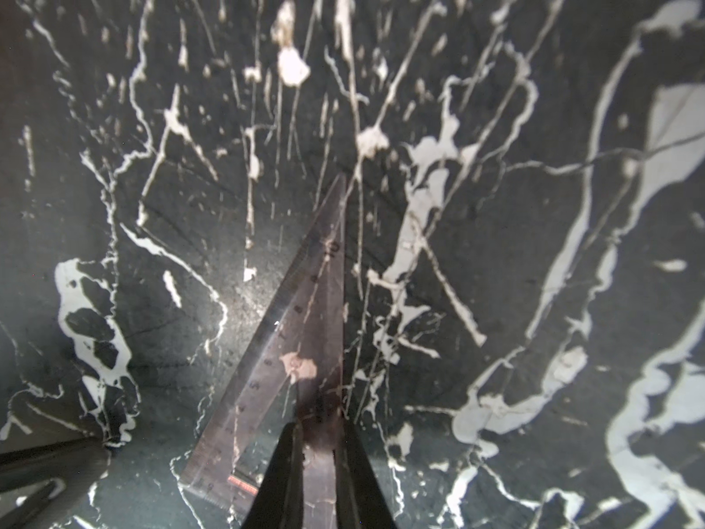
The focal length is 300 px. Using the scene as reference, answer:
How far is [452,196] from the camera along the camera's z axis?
0.216 ft

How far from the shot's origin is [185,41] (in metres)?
0.057

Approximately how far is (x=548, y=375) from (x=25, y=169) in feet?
0.456

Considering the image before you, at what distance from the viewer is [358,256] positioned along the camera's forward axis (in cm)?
7.0

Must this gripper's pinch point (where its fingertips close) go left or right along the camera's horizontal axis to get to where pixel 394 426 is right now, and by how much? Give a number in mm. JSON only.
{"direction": "right", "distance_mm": 21}

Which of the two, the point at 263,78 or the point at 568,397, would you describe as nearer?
the point at 263,78

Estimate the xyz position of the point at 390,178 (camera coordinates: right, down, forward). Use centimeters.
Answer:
(0.8, -1.7, 6.5)

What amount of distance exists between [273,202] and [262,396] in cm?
5.1

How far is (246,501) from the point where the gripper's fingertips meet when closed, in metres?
0.035

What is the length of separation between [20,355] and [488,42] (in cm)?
15.0

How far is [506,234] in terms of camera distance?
0.223 ft

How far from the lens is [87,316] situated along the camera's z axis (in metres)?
0.079

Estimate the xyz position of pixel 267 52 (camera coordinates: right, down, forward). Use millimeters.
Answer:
(-17, -39, 58)

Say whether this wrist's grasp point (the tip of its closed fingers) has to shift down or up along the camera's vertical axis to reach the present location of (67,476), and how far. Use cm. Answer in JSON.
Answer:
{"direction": "down", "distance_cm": 1.9}

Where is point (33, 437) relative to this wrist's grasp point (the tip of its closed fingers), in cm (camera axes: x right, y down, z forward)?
(-10.7, 0.7, 0.1)

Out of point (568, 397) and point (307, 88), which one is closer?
point (307, 88)

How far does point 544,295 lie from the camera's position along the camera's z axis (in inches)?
2.83

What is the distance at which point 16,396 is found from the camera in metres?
0.090

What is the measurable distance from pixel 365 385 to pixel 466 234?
4.3 cm

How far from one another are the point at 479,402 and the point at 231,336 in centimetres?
6.8

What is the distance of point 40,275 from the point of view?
75 millimetres

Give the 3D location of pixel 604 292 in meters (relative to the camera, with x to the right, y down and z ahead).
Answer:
(0.055, 0.006, 0.072)

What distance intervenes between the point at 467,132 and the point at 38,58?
9.3 centimetres

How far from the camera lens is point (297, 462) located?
0.240ft
